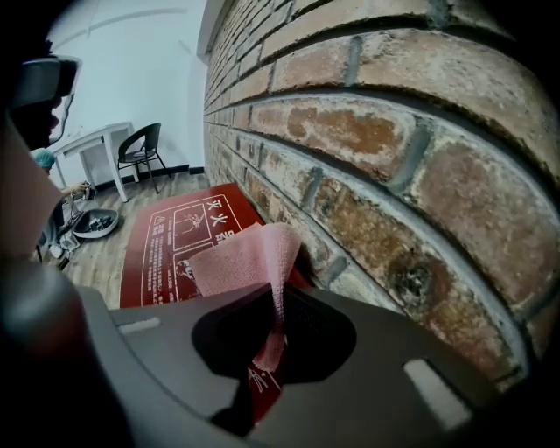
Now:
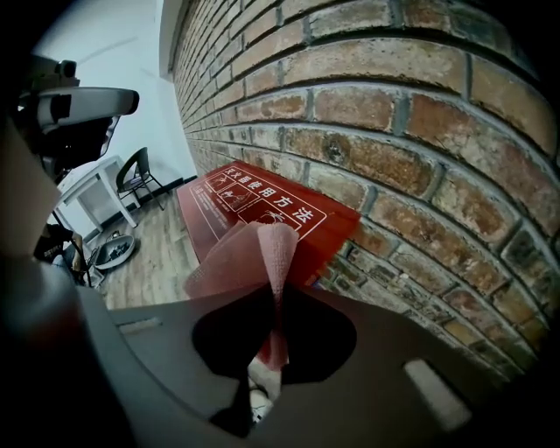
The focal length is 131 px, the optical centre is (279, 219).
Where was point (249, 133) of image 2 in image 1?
[259, 152]
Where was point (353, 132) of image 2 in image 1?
[469, 281]
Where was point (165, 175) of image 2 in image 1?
[172, 157]
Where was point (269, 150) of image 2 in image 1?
[281, 193]
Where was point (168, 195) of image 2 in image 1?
[169, 178]
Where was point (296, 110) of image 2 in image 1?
[366, 150]
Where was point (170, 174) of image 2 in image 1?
[177, 157]
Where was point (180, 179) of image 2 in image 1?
[186, 166]
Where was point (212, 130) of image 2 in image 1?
[222, 128]
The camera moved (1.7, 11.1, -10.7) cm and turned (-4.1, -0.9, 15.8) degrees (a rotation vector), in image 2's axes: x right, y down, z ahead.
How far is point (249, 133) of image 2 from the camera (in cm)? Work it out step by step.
Match in image 1: (259, 152)
Lens distortion: too large to triangulate
Estimated depth ≈ 29.4 cm
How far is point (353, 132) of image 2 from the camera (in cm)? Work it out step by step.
Match in image 1: (469, 281)
Lens distortion: too large to triangulate
Estimated depth ≈ 13.3 cm
